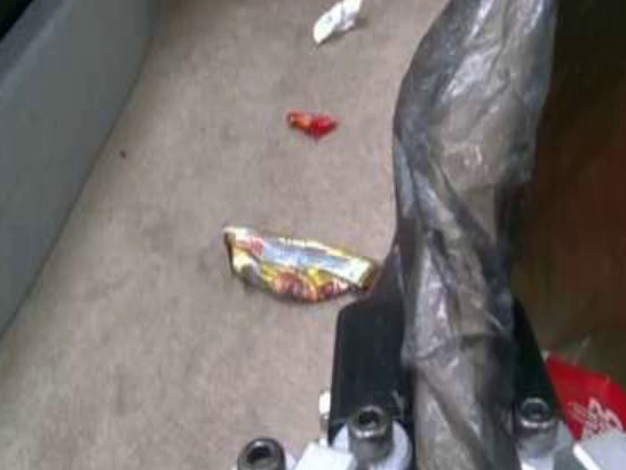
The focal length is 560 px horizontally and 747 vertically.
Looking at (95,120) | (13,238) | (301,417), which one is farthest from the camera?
(95,120)

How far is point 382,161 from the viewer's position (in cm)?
84.4

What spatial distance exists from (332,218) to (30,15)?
460 mm

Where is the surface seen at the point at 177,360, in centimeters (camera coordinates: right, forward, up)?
(-16.3, 69.4, -11.6)

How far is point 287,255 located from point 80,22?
42.8cm

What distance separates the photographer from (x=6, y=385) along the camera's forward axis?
2.330 ft

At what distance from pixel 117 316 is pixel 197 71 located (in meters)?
0.431

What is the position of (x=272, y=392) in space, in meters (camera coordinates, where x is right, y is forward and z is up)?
(-0.046, 0.649, -0.138)

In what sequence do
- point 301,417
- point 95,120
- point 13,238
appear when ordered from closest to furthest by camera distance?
point 301,417, point 13,238, point 95,120

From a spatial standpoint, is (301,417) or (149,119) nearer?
(301,417)

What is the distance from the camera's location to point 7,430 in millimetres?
674

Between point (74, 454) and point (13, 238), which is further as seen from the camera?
point (13, 238)

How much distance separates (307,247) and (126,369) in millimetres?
248

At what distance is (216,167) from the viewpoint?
2.926ft

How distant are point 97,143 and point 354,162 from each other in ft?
1.338

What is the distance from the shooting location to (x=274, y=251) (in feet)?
2.409

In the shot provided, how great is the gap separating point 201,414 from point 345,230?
26.9cm

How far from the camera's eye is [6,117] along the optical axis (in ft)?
2.442

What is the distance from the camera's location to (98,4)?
3.004ft

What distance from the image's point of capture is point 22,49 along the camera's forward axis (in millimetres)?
778

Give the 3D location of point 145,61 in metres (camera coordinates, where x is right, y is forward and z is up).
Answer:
(-0.306, 1.079, 0.240)

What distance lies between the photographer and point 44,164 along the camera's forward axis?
0.812 meters

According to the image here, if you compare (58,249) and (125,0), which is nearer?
(58,249)
